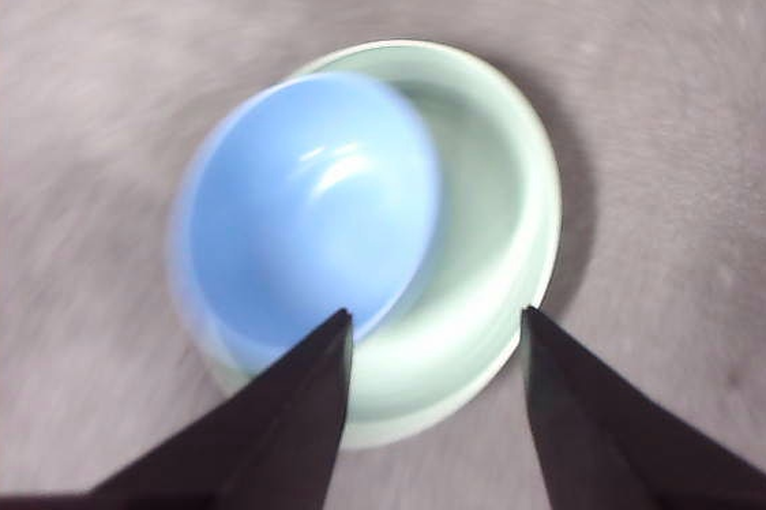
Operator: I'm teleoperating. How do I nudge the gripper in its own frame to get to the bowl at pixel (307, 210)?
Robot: 68 mm left, 62 mm down and 198 mm forward.
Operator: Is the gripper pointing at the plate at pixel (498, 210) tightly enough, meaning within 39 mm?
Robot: Nope.
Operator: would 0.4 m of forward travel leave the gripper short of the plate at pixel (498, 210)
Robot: Nope.
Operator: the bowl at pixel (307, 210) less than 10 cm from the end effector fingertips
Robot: Nope.
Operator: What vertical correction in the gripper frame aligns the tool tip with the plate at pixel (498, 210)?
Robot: 47 mm down.
